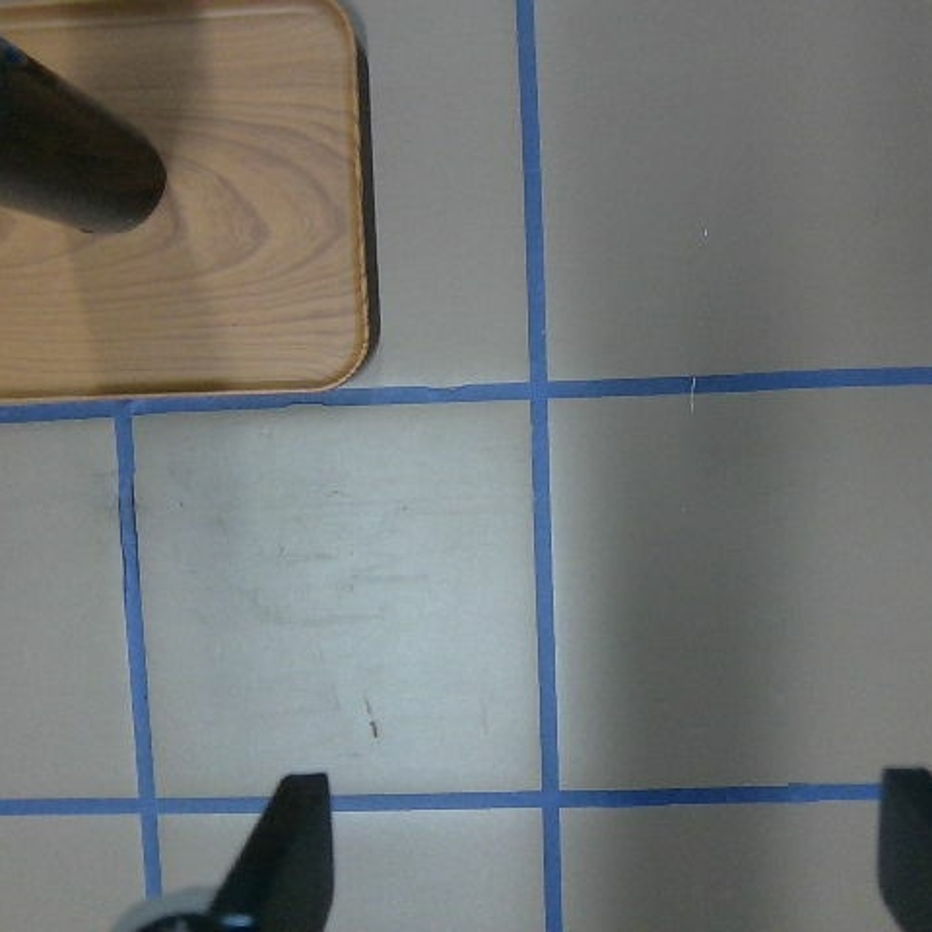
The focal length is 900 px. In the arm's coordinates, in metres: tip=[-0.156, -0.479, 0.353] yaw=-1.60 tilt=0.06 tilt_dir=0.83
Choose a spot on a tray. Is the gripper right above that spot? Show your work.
Tray: pixel (237, 290)
Spot straight below the gripper: (579, 527)
Gap right in the image ≈ -0.194 m
Gap up in the image ≈ 0.136 m
Image right, in the arm's axes = (cos(yaw), sin(yaw)) = (cos(-1.60), sin(-1.60)) = (-0.029, -1.000)
Image up, in the arm's axes = (-sin(yaw), cos(yaw)) = (1.000, -0.029)
Move = gap right × image right + gap up × image up = -0.194 × (-0.029, -1.000) + 0.136 × (1.000, -0.029) = (0.142, 0.190) m
Goal = tip + move = (-0.156, -0.479) + (0.142, 0.190) = (-0.014, -0.289) m
Distance to move = √(0.142² + 0.190²) = 0.237 m
Lined up (within 0.02 m)? 0.237 ≥ 0.02, so no
